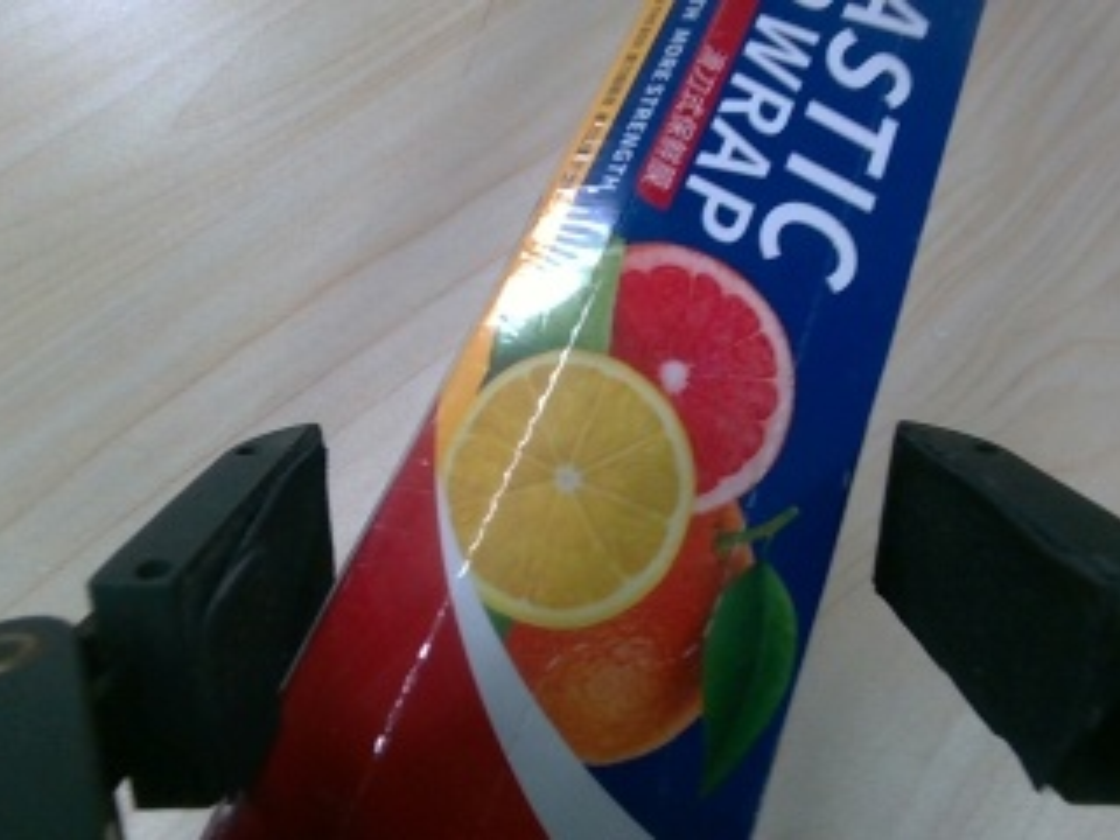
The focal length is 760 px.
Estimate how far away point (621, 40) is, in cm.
17.9
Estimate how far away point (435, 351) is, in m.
0.146
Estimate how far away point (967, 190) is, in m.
0.176
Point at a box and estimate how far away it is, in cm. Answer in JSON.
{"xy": [540, 687], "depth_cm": 7.7}
